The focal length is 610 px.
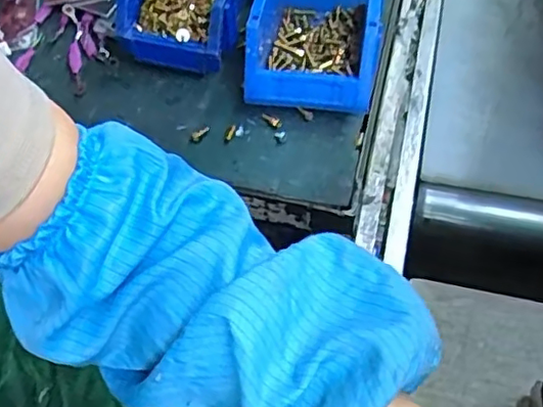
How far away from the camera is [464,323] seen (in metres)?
0.443

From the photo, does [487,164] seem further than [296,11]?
No

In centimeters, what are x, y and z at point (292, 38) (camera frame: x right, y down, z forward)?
(2.0, -15.6, 56.6)

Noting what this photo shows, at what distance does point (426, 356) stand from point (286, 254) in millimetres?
76

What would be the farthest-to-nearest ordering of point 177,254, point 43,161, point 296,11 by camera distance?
point 296,11
point 177,254
point 43,161

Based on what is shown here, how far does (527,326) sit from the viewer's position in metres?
0.442

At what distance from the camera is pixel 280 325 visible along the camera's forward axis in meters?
0.267

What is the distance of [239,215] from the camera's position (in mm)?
302

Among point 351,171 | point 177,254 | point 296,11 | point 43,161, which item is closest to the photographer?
point 43,161

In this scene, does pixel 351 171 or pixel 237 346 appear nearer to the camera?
pixel 237 346

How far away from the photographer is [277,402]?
9.69 inches

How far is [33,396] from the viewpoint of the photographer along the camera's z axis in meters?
0.446

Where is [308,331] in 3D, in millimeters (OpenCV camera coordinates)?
(16, 57, 272)

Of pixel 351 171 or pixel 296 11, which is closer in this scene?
pixel 351 171

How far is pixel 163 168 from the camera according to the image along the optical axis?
0.965 ft

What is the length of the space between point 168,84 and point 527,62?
13.89 inches

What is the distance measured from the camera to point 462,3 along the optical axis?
664mm

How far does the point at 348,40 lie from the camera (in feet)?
1.833

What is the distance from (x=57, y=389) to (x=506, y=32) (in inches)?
21.28

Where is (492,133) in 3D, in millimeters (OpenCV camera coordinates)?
(201, -64, 557)

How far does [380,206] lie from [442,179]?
6.3cm

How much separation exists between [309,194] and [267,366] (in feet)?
0.807

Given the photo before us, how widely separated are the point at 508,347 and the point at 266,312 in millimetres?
245
